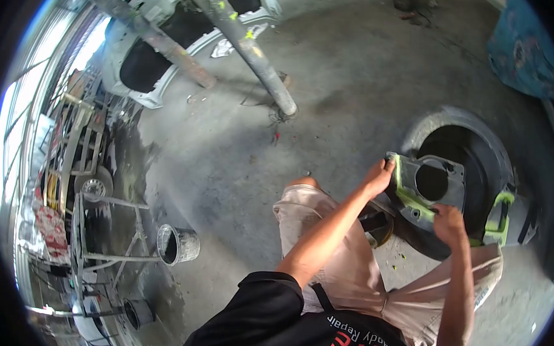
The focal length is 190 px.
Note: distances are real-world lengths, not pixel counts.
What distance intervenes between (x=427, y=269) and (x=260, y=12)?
186.9 centimetres

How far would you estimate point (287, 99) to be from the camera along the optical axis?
0.81 meters

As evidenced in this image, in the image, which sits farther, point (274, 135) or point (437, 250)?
point (274, 135)

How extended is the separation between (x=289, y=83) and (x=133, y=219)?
1.79 meters

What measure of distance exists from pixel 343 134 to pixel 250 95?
645 millimetres

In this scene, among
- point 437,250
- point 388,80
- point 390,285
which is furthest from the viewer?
point 388,80

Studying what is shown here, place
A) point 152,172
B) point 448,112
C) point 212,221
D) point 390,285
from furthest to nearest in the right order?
point 152,172, point 212,221, point 390,285, point 448,112

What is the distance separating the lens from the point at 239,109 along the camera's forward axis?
112.5cm

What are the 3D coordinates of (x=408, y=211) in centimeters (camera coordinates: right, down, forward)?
(37.1, 10.9, 44.2)

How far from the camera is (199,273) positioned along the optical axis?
0.95 meters

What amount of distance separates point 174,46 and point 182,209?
41.04 inches

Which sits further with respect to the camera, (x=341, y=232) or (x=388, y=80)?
(x=388, y=80)

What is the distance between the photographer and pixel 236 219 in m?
0.93

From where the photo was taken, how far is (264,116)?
1.03 meters

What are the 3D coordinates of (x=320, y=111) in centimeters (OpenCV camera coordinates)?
(21.0, -30.5, 89.8)

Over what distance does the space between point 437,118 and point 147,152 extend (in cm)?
212.2

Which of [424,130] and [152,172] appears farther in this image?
[152,172]

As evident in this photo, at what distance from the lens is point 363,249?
0.44m

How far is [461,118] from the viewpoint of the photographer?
0.43 m

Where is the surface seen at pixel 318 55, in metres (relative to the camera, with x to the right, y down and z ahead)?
(0.244, -0.736, 1.019)

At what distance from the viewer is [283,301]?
0.25 m

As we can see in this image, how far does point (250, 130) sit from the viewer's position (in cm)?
104.5

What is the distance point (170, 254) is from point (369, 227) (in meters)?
0.99
